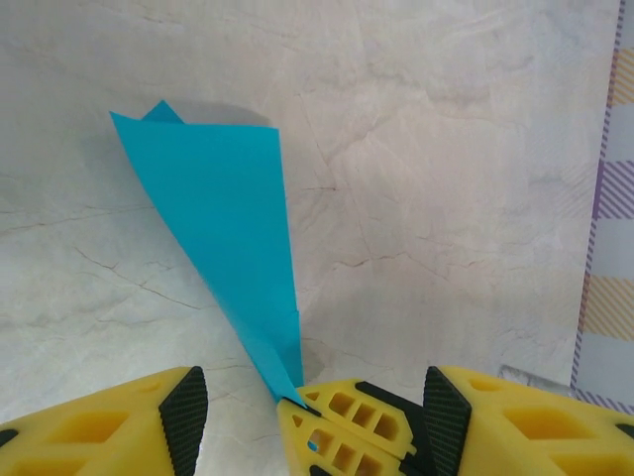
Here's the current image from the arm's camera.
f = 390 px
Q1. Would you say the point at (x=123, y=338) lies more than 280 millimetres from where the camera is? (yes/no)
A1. no

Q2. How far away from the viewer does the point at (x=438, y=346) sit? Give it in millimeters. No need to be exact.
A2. 323 millimetres

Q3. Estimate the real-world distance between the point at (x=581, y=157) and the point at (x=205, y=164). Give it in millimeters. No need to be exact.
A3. 507 millimetres

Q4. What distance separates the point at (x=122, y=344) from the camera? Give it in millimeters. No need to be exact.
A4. 169 millimetres

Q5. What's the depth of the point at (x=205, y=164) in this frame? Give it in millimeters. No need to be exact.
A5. 184 millimetres

